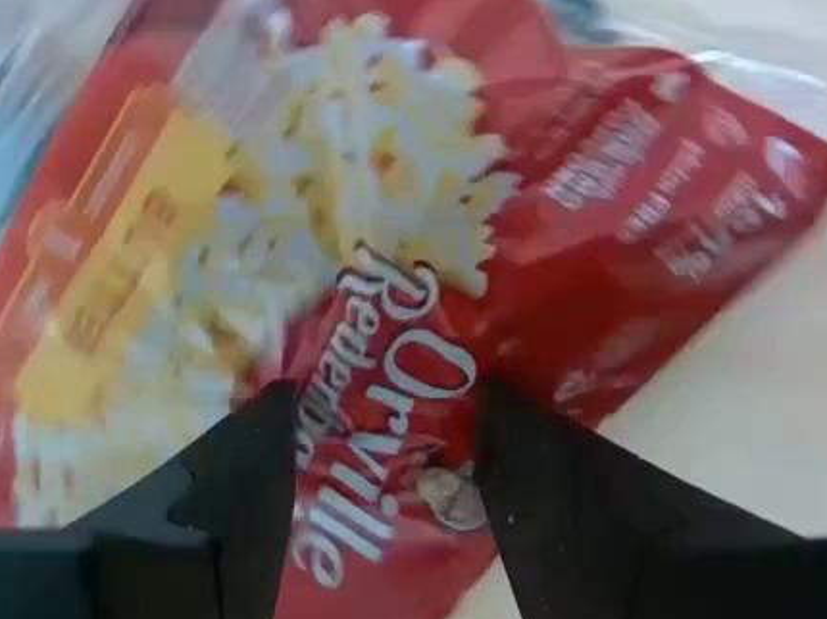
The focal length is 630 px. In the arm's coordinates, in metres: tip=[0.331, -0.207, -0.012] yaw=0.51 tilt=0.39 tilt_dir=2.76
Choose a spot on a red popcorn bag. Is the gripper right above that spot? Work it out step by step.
Red popcorn bag: pixel (437, 318)
Where the gripper would land: (384, 406)
Gap right in the picture ≈ 0.011 m
Gap up in the picture ≈ 0.017 m
Picture right, in the arm's axes = (cos(yaw), sin(yaw)) = (cos(0.51), sin(0.51)) = (0.873, 0.488)
Picture up, in the arm's axes = (-sin(yaw), cos(yaw)) = (-0.488, 0.873)
Move = gap right · picture right + gap up · picture up = 0.011 · (0.873, 0.488) + 0.017 · (-0.488, 0.873) = (0.001, 0.020) m
New position = tip + move = (0.331, -0.207) + (0.001, 0.020) = (0.332, -0.187) m
Distance to move = √(0.001² + 0.020²) = 0.02002 m
Lined up (within 0.02 m)? 0.02002 ≥ 0.02, so no
